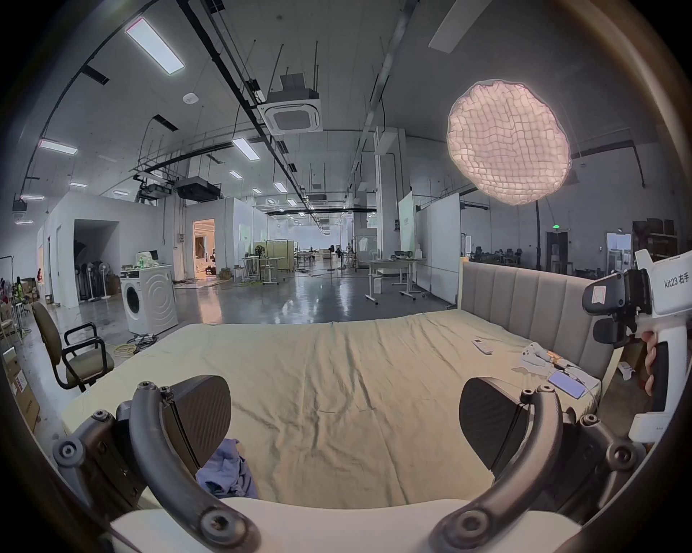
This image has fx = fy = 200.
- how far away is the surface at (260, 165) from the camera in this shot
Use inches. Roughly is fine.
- 257 inches
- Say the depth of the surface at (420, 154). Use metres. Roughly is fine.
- 6.64 metres
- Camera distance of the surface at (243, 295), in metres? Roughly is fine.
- 4.39 metres
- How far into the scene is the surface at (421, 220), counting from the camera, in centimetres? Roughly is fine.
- 423 centimetres
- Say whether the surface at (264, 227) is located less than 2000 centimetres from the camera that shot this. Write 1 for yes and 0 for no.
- 1
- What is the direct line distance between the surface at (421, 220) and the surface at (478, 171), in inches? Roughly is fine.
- 127 inches
